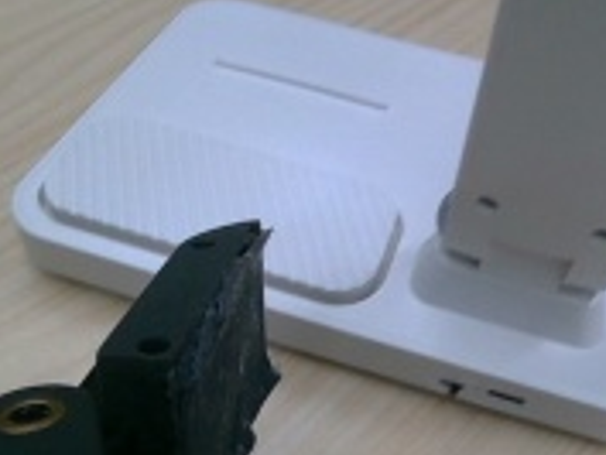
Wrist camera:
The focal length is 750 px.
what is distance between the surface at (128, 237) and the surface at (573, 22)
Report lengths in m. Roughly 0.117 m.
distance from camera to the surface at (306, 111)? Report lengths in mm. Roughly 222 mm.
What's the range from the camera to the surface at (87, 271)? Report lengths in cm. Roughly 19.1 cm.
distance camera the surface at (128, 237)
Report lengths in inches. Roughly 7.3 in.
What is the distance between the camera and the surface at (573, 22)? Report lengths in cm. Roughly 10.9 cm.
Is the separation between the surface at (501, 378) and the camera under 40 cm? Yep.
